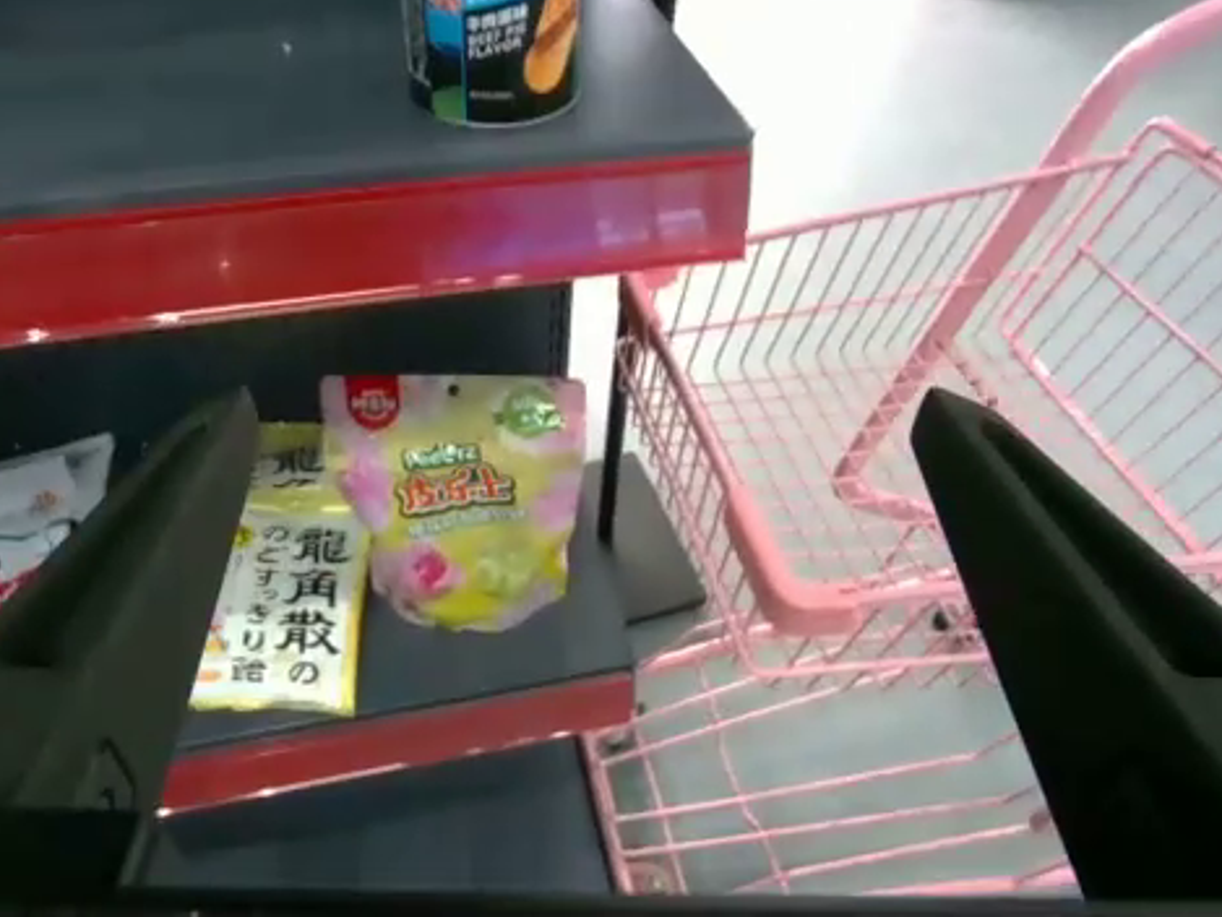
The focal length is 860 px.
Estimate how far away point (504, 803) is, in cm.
98.2
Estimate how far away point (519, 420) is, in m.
0.56
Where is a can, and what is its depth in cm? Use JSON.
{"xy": [493, 29], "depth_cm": 28.5}
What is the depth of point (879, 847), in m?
1.02
